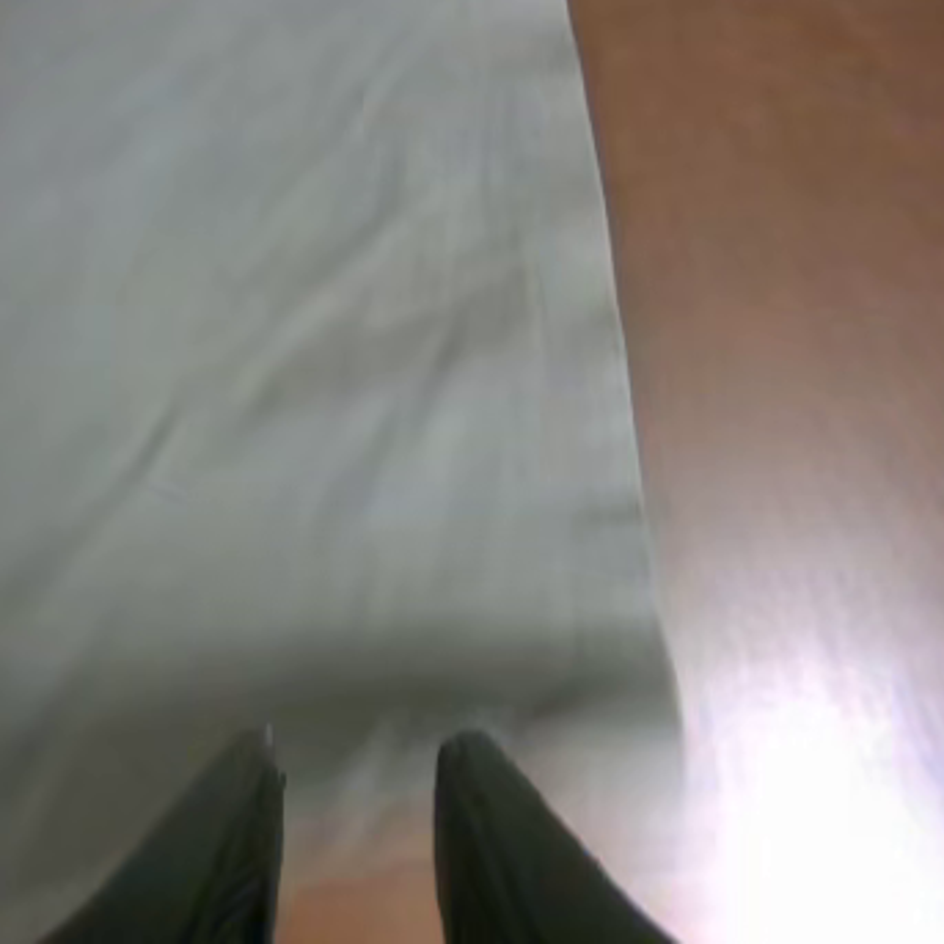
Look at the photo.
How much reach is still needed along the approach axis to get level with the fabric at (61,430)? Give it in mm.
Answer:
That'd be 144 millimetres.
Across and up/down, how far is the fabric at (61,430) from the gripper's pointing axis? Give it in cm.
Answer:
It's 7.8 centimetres left and 2.3 centimetres down in the gripper's frame.
